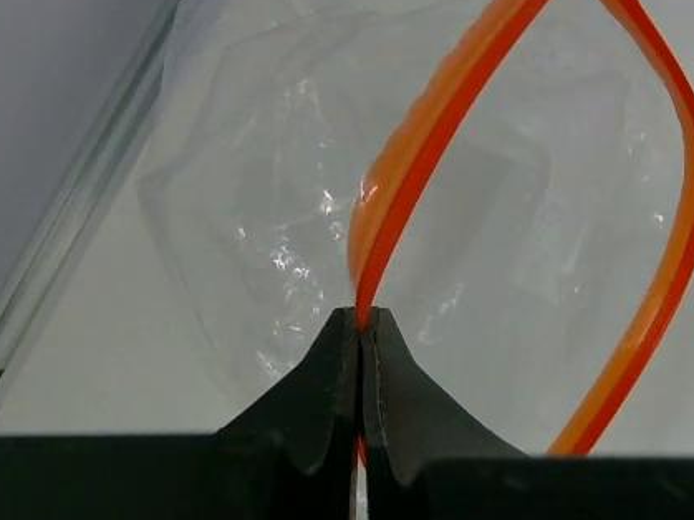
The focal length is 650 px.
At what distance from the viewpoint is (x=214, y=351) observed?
0.419 m

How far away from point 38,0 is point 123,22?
3.08 inches

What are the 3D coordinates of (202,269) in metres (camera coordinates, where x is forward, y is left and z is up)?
(0.432, 0.096, -0.006)

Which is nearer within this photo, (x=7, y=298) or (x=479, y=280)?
(x=479, y=280)

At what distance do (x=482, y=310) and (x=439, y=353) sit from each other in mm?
37

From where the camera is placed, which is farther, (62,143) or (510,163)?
(62,143)

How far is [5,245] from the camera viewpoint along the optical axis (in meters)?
0.490

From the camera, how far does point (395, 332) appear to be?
129 millimetres

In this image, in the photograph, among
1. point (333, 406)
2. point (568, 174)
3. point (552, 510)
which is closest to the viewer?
point (552, 510)

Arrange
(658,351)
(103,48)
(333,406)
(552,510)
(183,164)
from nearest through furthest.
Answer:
(552,510)
(333,406)
(658,351)
(183,164)
(103,48)

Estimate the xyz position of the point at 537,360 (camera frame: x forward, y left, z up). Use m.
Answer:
(0.379, -0.112, -0.059)

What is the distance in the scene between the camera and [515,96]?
412mm

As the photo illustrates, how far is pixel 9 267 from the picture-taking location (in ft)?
1.584

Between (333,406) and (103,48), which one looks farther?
(103,48)

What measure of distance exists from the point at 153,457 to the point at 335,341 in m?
0.087

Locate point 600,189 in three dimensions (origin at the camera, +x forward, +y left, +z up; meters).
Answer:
(0.391, -0.155, 0.043)

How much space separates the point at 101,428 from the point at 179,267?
0.379 feet

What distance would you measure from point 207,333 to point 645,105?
31.3cm

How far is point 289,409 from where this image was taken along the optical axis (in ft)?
0.293

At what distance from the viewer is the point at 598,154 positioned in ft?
1.296

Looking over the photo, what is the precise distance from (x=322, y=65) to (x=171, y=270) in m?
0.174

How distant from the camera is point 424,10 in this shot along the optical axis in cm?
43.7

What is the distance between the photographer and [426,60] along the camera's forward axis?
429mm
